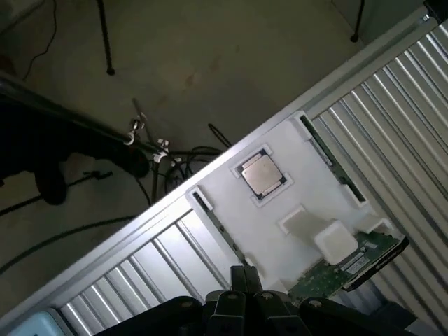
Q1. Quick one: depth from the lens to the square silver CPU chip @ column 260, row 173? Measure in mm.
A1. 354 millimeters

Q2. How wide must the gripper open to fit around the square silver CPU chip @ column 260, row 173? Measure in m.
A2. 0.044 meters

